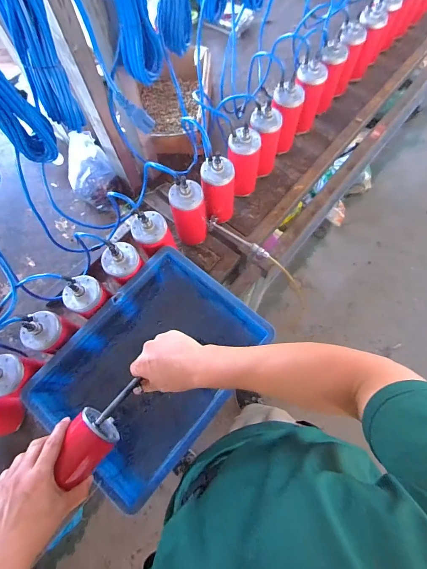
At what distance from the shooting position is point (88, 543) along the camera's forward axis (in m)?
1.199

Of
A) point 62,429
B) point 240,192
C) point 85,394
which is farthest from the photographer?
point 240,192

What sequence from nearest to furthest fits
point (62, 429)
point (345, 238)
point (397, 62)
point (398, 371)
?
point (398, 371)
point (62, 429)
point (397, 62)
point (345, 238)

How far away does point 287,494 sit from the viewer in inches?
11.07

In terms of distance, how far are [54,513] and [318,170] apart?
3.093 ft

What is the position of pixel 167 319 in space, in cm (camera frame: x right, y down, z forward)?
(-9.8, 7.5, 65.5)

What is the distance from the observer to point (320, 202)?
84.0 centimetres

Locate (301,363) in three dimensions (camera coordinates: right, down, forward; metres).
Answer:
(0.116, 0.103, 0.399)

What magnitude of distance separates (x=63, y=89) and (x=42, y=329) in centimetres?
40.3

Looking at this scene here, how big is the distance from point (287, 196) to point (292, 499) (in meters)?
0.752

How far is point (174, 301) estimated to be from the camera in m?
0.660

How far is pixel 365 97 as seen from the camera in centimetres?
99.8

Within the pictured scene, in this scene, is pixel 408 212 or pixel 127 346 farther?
pixel 408 212

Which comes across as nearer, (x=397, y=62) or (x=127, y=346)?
(x=127, y=346)

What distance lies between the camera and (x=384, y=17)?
83.1 centimetres

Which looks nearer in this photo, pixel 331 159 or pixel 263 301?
pixel 331 159

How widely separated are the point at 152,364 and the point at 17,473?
0.234 m

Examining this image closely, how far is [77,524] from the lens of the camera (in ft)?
3.983

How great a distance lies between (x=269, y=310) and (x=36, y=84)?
1.286 metres

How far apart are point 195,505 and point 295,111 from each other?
34.54 inches

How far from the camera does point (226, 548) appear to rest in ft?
0.913

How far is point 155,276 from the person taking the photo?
648 mm

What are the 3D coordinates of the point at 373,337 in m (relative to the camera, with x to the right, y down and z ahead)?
(0.777, 0.260, 1.486)
